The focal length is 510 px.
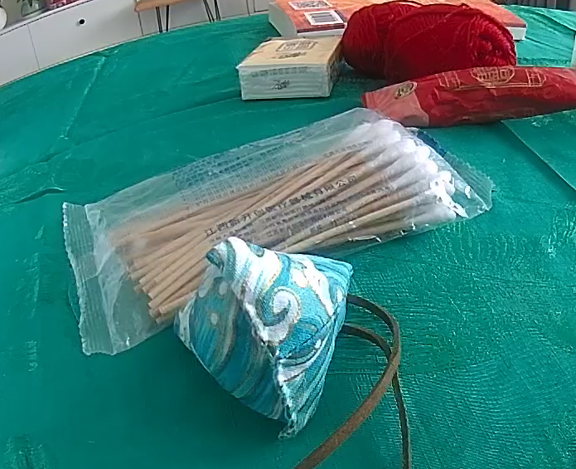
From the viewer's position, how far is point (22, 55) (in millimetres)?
2395

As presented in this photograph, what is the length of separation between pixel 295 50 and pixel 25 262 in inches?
7.66

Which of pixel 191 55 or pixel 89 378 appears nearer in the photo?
pixel 89 378

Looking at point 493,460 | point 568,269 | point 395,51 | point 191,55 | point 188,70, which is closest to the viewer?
point 493,460

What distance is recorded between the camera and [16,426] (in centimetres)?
13.3

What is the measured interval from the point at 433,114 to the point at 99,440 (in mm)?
205

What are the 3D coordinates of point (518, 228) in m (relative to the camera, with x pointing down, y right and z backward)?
(-0.006, 0.086, -0.180)

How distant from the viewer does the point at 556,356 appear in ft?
0.426

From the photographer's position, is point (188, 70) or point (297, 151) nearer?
point (297, 151)

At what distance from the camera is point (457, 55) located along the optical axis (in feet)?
0.813

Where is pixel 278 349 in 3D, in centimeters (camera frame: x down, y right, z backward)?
(2.5, -0.2, -11.0)

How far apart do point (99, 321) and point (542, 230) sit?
16.3 cm

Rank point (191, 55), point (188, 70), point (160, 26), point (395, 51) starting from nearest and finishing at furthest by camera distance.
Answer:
point (395, 51) < point (188, 70) < point (191, 55) < point (160, 26)

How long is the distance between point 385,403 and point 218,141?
17.7 cm

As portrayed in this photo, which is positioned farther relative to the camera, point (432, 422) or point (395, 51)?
point (395, 51)

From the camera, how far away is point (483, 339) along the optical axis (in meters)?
0.138

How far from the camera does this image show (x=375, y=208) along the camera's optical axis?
0.167 metres

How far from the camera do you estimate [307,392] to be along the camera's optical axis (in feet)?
0.389

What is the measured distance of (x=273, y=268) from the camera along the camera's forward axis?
11.2cm

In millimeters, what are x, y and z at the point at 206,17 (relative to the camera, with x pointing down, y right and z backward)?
(-1143, -440, -2465)

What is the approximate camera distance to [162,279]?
0.144 metres

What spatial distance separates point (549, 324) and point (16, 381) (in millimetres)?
172

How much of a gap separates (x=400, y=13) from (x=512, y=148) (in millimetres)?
109
